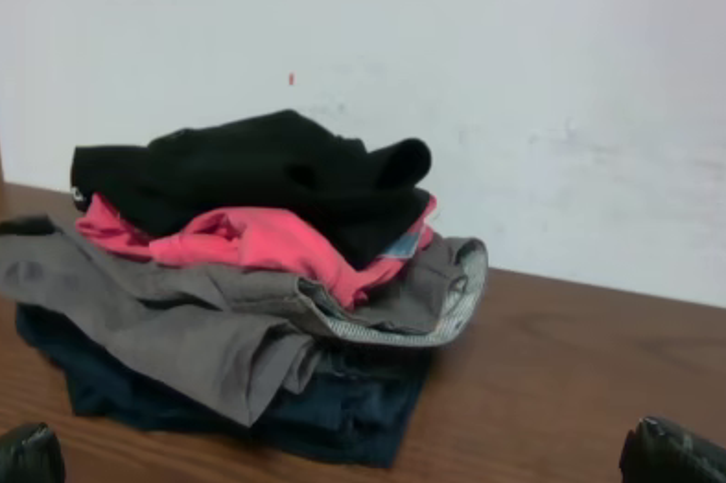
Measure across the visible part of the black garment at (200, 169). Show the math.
Physical size ≈ 24.4 cm
Edges: (76, 149), (423, 206)
Apparent size = sqrt((423 - 76)^2 + (206 - 149)^2) = 352 px
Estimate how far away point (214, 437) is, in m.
0.381
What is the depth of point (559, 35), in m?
0.539
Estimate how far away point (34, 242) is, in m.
0.367
